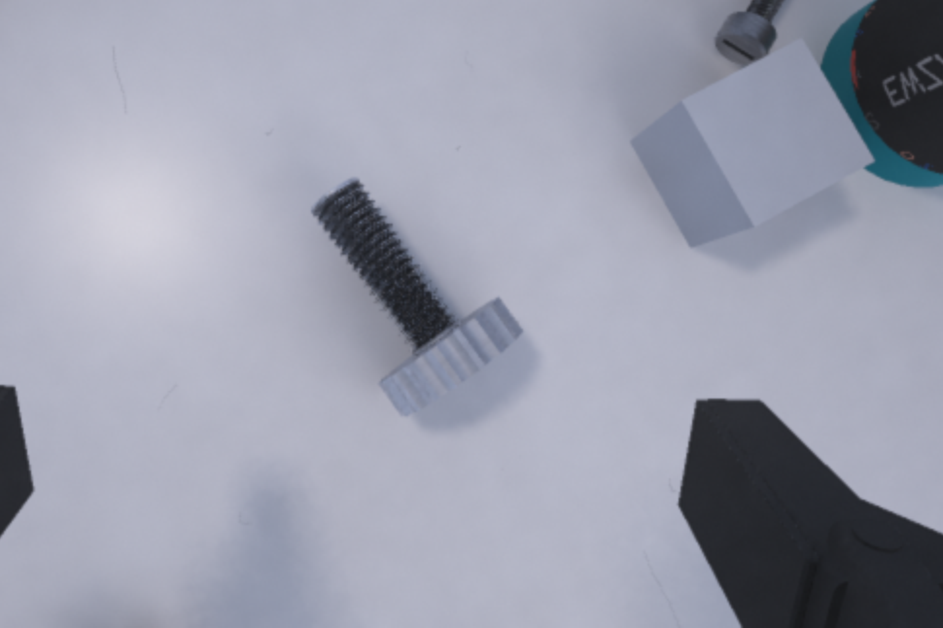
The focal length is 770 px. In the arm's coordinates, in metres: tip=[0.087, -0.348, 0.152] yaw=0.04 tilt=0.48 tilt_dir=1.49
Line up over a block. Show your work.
Block: at (751, 146)
Going straight down, the gripper lands at: (351, 407)
Gap right in the image ≈ 0.098 m
Gap up in the image ≈ 0.067 m
Image right, in the arm's axes = (cos(yaw), sin(yaw)) = (cos(0.04), sin(0.04)) = (0.999, 0.040)
Image up, in the arm's axes = (-sin(yaw), cos(yaw)) = (-0.040, 0.999)
Move = gap right * image right + gap up * image up = 0.098 * (0.999, 0.040) + 0.067 * (-0.040, 0.999) = (0.095, 0.071) m
Goal = tip + move = (0.087, -0.348) + (0.095, 0.071) = (0.182, -0.277) m
Distance to move = sqrt(0.095^2 + 0.071^2) = 0.119 m
Lined up before moving (within 0.02 m)? 0.119 >= 0.02, so no
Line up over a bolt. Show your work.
Bolt: at (413, 304)
Going straight down, the gripper lands at: (351, 407)
Gap right in the image ≈ 0.015 m
Gap up in the image ≈ 0.027 m
Image right, in the arm's axes = (cos(yaw), sin(yaw)) = (cos(0.04), sin(0.04)) = (0.999, 0.040)
Image up, in the arm's axes = (-sin(yaw), cos(yaw)) = (-0.040, 0.999)
Move = gap right * image right + gap up * image up = 0.015 * (0.999, 0.040) + 0.027 * (-0.040, 0.999) = (0.014, 0.028) m
Goal = tip + move = (0.087, -0.348) + (0.014, 0.028) = (0.101, -0.320) m
Distance to move = sqrt(0.014^2 + 0.028^2) = 0.031 m
Lined up before moving (within 0.02 m)? 0.031 >= 0.02, so no
